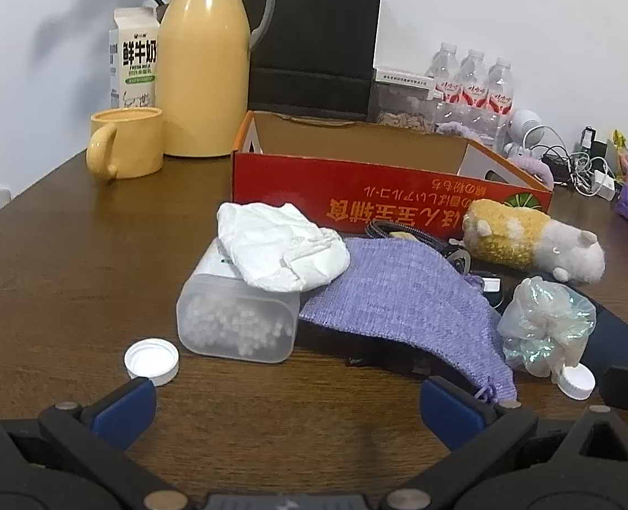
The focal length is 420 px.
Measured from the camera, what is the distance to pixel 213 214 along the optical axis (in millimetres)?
392

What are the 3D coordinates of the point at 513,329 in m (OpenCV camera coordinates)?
(0.121, 0.043, 0.227)

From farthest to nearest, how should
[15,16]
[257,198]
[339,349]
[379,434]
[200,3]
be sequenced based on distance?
[15,16] > [200,3] > [257,198] > [339,349] > [379,434]

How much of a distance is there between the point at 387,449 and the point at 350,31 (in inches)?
24.87

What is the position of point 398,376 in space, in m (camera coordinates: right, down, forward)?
(0.048, 0.069, 0.225)

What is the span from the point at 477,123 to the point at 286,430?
0.75 meters

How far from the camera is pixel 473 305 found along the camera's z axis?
0.25 meters

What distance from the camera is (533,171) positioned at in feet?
1.91

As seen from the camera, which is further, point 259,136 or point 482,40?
point 482,40

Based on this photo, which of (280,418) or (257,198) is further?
(257,198)

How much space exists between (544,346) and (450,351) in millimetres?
65

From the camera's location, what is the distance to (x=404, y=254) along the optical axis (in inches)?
10.20

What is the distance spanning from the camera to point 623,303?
0.34 metres

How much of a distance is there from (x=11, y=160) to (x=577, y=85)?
4.334ft

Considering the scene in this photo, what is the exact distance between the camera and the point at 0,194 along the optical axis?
2.615ft

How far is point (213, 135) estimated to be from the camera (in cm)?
54.2

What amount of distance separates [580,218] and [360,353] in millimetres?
532

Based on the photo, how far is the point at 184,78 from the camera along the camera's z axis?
49.9cm

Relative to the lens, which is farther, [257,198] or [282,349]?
[257,198]

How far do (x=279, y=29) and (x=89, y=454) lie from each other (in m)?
0.69

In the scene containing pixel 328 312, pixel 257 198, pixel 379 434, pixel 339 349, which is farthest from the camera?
pixel 257 198

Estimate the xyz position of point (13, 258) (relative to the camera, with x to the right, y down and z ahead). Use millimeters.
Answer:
(-254, 0, 285)

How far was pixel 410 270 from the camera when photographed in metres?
0.24
